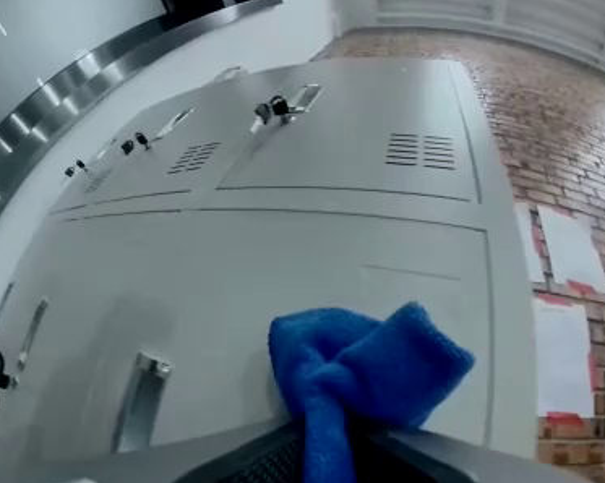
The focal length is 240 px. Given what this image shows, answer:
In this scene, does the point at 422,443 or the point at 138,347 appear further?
the point at 138,347

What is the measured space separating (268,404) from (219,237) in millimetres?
148

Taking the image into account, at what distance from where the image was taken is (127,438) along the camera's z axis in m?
0.13

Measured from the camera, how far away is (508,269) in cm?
13.2

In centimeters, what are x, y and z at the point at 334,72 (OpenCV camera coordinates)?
(5.4, -33.0, 44.3)

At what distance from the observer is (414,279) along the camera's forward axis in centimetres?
14.7

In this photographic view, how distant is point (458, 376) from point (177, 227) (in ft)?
0.88

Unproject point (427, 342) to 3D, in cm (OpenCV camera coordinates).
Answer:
(4.7, 3.7, 7.9)

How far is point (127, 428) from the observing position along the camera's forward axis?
132 mm

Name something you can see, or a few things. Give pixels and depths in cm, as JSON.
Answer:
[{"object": "cloth", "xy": [356, 368], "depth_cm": 8.7}]

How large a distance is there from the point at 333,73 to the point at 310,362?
19.94 inches

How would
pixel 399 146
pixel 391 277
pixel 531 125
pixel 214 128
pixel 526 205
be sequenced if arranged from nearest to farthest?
pixel 391 277
pixel 399 146
pixel 214 128
pixel 526 205
pixel 531 125

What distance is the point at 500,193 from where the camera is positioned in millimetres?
174

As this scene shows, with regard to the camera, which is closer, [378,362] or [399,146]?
[378,362]

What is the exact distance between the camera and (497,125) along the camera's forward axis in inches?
38.08

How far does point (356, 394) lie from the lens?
0.272 feet

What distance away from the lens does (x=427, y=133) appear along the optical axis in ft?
0.82

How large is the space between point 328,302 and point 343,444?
0.09 metres
